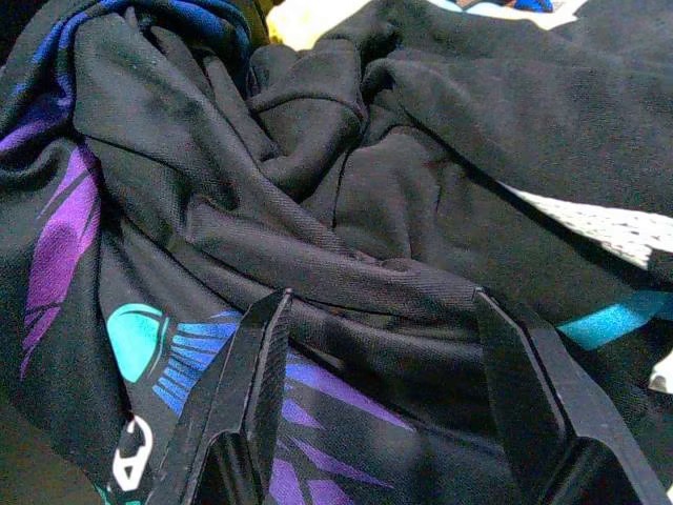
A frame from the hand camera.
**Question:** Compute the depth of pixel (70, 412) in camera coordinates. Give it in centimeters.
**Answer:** Looks like 15.1 centimeters.

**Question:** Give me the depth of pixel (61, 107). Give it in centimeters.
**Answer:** 14.8 centimeters.

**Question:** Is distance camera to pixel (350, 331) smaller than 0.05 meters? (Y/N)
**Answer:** N

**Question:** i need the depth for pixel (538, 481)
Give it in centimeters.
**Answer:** About 7.6 centimeters from the camera.

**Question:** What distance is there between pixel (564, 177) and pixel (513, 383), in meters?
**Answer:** ~0.059 meters

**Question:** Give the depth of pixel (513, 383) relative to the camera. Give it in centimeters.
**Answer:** 8.5 centimeters from the camera.

